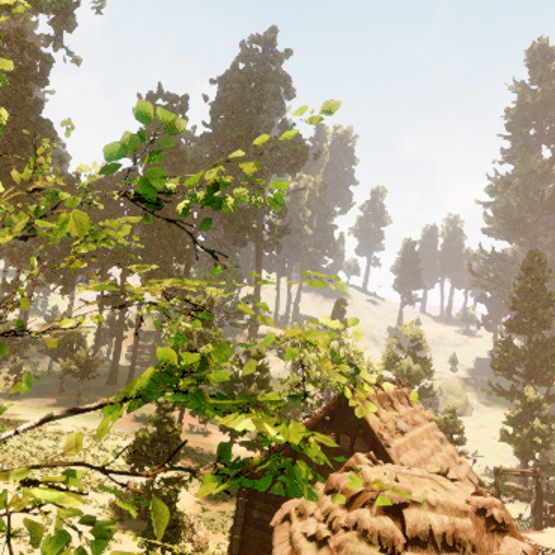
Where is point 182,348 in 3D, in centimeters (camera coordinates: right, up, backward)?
(-685, -485, -3385)

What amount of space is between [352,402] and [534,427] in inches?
1671

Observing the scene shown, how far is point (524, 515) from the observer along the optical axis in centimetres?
3678

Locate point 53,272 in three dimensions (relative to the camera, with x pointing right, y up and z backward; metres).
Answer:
(-25.03, 0.66, -51.46)

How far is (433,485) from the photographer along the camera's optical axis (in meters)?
14.3

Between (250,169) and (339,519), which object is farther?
(339,519)

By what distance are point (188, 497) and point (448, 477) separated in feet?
58.1

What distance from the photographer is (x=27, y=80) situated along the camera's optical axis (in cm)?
3633

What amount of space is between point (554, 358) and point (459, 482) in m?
45.4

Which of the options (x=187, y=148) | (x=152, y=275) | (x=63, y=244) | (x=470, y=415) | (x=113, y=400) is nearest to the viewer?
(x=113, y=400)

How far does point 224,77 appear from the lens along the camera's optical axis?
2528 inches

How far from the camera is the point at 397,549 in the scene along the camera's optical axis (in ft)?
39.5

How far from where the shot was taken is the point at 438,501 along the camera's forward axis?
12821 millimetres

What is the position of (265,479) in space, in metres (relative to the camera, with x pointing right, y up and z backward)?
(-0.18, -2.35, -5.84)

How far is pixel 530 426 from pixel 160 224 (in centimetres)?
4111

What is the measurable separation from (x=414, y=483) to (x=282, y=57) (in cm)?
6990

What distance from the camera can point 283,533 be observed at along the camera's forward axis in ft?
49.4

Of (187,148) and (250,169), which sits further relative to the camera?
(187,148)

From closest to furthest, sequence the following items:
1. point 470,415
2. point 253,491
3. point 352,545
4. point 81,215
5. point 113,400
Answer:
point 81,215
point 113,400
point 352,545
point 253,491
point 470,415

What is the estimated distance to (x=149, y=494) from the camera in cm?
2306

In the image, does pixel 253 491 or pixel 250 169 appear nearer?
pixel 250 169

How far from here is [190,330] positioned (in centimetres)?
3417

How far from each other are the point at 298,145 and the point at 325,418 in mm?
51780
